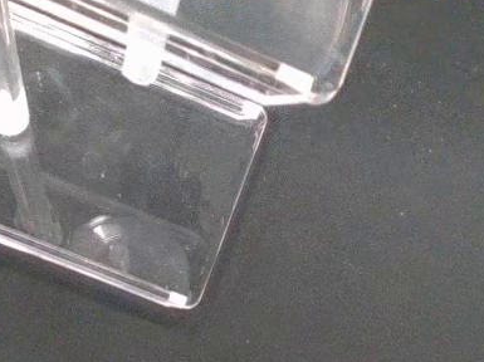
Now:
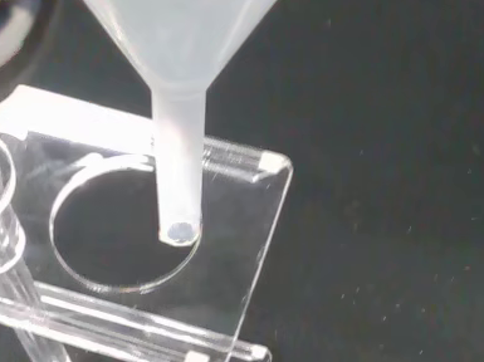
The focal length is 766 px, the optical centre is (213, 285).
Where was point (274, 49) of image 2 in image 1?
out of view
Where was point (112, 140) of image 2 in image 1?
out of view
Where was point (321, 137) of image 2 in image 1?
out of view
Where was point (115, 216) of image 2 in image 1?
out of view
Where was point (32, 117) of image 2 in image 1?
out of view
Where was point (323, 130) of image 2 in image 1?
out of view
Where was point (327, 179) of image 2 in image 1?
out of view
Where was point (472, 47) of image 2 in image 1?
out of view
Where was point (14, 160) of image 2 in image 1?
out of view
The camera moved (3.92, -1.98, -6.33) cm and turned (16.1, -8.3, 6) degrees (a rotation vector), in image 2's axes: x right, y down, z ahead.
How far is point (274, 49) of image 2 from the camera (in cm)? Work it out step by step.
In image 1: out of view, so can't triangulate
Depth by eye: about 50.4 cm
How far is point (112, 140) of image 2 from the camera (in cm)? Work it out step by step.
In image 1: out of view, so can't triangulate
Depth by eye: about 22.8 cm
